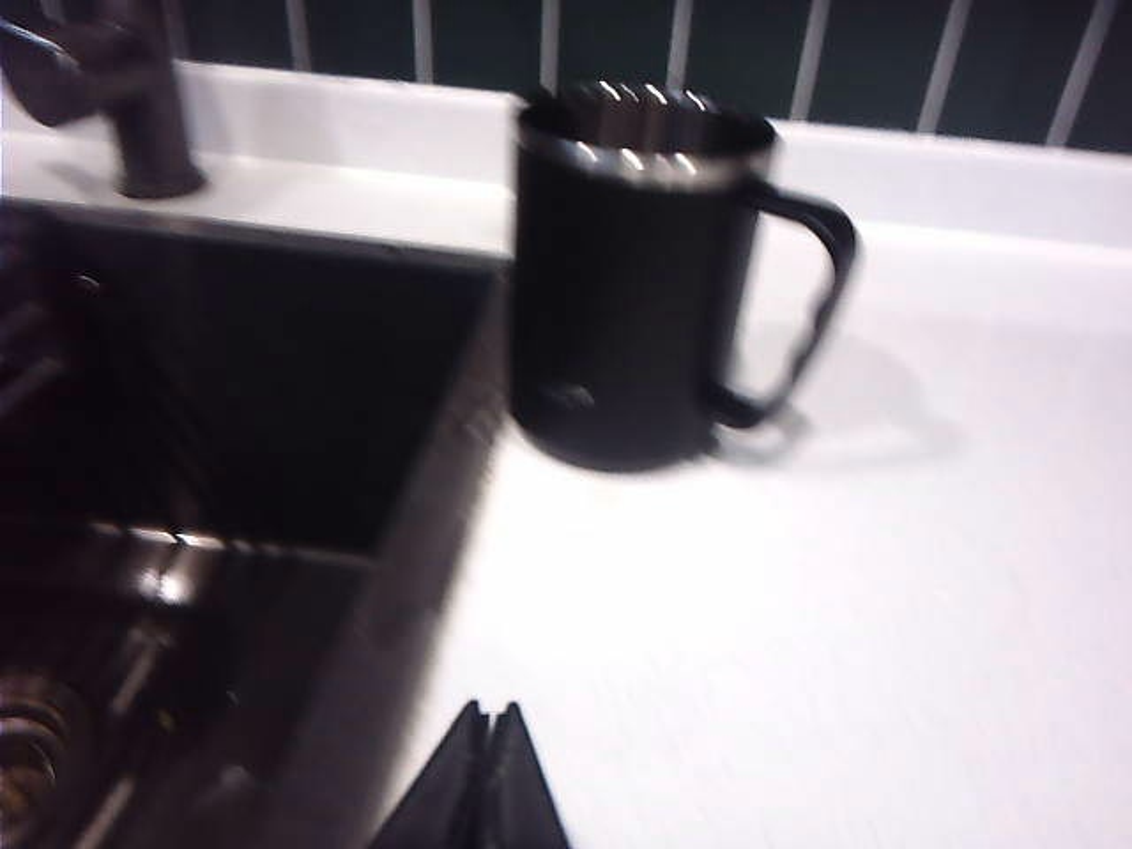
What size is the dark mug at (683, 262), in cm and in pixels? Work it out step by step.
Actual span ≈ 12.8 cm
Opposite edges: (676, 458), (690, 92)
Apparent span = √((690 - 676)² + (458 - 92)²) = 366 px
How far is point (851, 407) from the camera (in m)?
0.332
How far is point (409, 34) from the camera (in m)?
0.489
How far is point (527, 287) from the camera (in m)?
0.261
